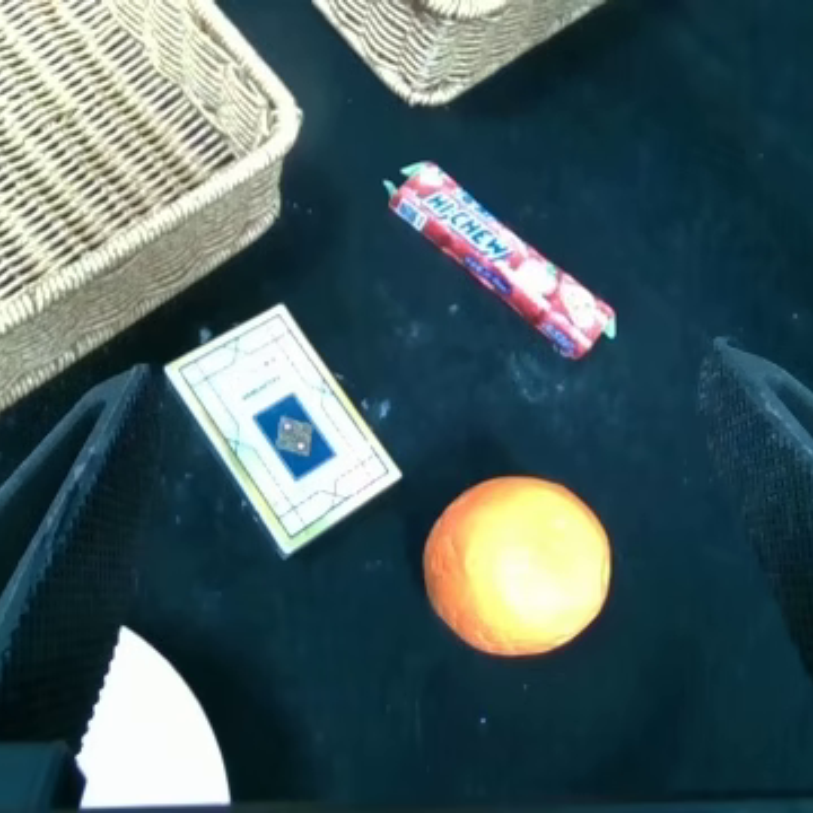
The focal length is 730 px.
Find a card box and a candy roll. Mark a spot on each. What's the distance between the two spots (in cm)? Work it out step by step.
Card box: at (281, 425), depth ≈ 31.1 cm
Candy roll: at (502, 231), depth ≈ 36.3 cm
Difference across the image ≈ 14.1 cm
Depth difference = 36.3 - 31.1 = 5.2 cm
Total distance = sqrt(difference across the image^2 + depth difference^2) = sqrt(14.1^2 + 5.2^2) = 15.0 cm
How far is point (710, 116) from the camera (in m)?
0.449
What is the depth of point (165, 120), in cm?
35.5
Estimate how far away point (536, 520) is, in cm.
26.8
